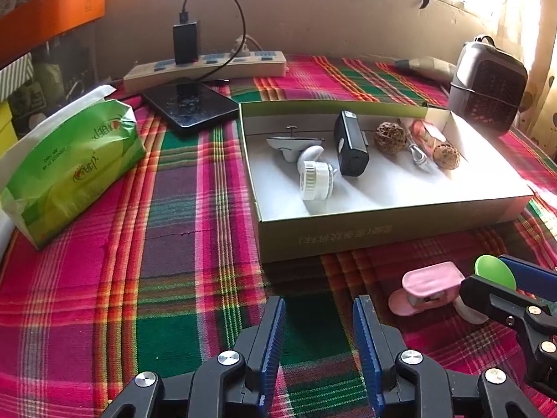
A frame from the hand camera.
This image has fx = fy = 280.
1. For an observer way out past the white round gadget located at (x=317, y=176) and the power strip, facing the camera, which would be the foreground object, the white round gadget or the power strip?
the power strip
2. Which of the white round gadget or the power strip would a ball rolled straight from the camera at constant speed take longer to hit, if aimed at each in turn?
the power strip
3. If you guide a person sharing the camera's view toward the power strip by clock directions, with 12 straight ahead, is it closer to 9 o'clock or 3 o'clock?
9 o'clock
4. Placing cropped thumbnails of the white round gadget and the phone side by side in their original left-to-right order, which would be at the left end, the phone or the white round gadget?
the phone
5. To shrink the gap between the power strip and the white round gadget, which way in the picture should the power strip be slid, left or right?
right
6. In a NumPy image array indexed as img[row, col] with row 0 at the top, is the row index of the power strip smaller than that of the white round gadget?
yes
